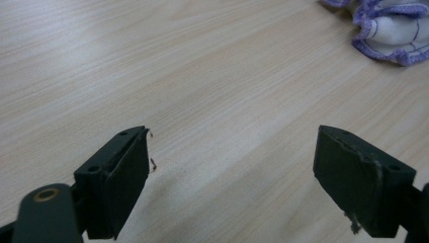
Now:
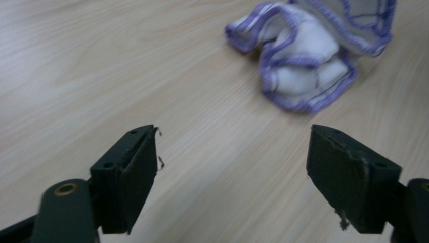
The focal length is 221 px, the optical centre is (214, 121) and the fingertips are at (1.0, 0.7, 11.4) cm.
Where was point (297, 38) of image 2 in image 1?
out of view
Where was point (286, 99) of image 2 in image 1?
[380, 50]
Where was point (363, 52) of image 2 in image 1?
out of view
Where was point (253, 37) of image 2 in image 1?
out of view
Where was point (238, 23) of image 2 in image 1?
out of view
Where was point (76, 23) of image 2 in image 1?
out of view
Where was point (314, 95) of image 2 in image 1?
[408, 51]
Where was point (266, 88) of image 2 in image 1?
[363, 35]
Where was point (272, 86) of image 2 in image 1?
[370, 33]
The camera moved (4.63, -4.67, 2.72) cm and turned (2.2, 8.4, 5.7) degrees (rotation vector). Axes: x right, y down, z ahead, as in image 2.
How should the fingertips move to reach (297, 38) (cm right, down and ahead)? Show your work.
Same point in image 1: out of view, so can't triangulate
Estimated depth ≈ 16.1 cm
Right of the camera = (x - centre x) × depth / focal length = (297 - 214) × 16.1 / 221 = 6.0 cm
Down from the camera = (y - centre y) × depth / focal length = (38 - 121) × 16.1 / 221 = -6.0 cm
Offset = (right, down, depth) - fingertips = (6.0, -6.0, 16.1) - (1.0, 0.7, 11.4) = (5.0, -6.7, 4.7) cm
Between the fingers? no
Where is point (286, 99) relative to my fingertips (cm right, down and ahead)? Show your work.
Same point in image 1: (380, 50)
Lens distortion: small
Corrected for the turn = (380, 50) rotated by (-2.2, -8.4, -5.7) degrees = (326, 52)
Disparity in y = 52 - 99 = -47 px
Pixels from centre = 52 - 121 = -69 px
Depth = (focal length × move down - pixels from centre × move ahead) / disparity = (221 × (-4.67) - (-69) × 2.72) / (-47) = (-1032.07 - (-187.68)) / (-47) = -844.39 / (-47) = 18.0 cm
Right of the camera = (x - centre x) × depth / focal length = (286 - 214) × 18.0 / 221 = 5.9 cm
Down from the camera = (y - centre y) × depth / focal length = (99 - 121) × 18.0 / 221 = -1.8 cm
Offset = (right, down, depth) - fingertips = (5.9, -1.8, 18.0) - (1.0, 0.7, 11.4) = (4.9, -2.5, 6.6) cm
Between the fingers? no
